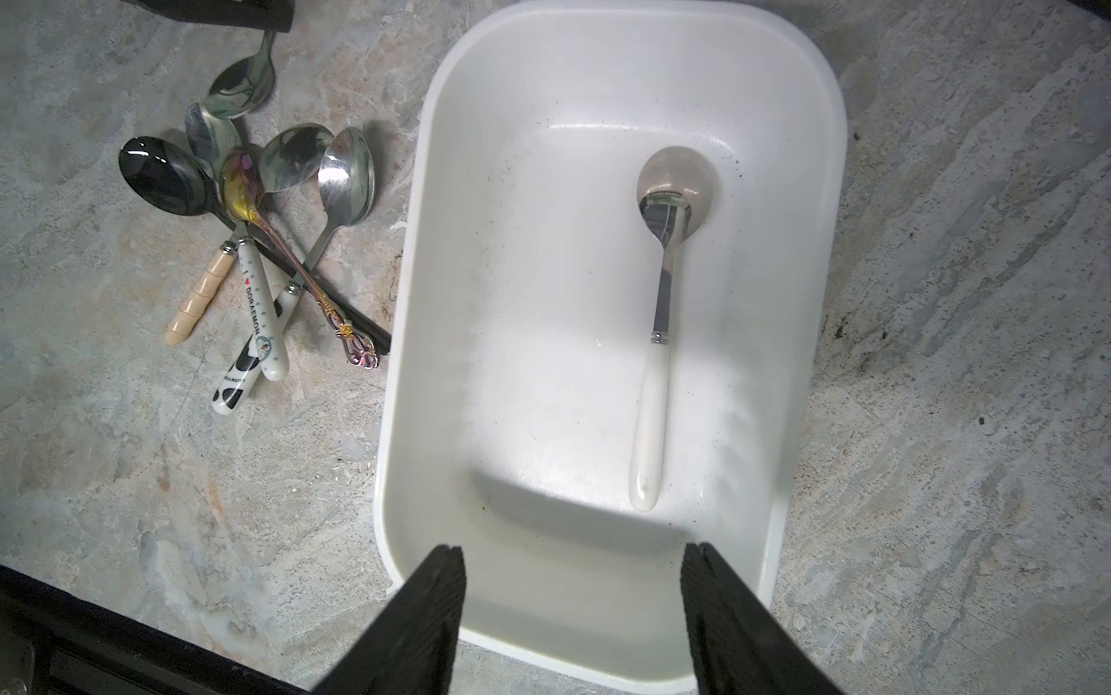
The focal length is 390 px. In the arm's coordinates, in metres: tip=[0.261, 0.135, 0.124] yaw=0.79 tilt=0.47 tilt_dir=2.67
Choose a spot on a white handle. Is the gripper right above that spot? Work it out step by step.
White handle: at (646, 471)
Going straight down, the gripper lands at: (597, 438)
Offset right in the image ≈ 0.026 m
Offset up in the image ≈ -0.014 m
Image right, in the arm's axes = (cos(yaw), sin(yaw)) = (cos(0.79), sin(0.79)) = (0.704, 0.710)
Image up, in the arm's axes = (-sin(yaw), cos(yaw)) = (-0.710, 0.704)
Move = offset right × image right + offset up × image up = 0.026 × (0.704, 0.710) + (-0.014) × (-0.710, 0.704) = (0.028, 0.009) m
Target = tip + move = (0.261, 0.135) + (0.028, 0.009) = (0.289, 0.144) m
Distance to move = √(0.028² + 0.009²) = 0.029 m
Lined up (within 0.02 m)? 0.029 ≥ 0.02, so no
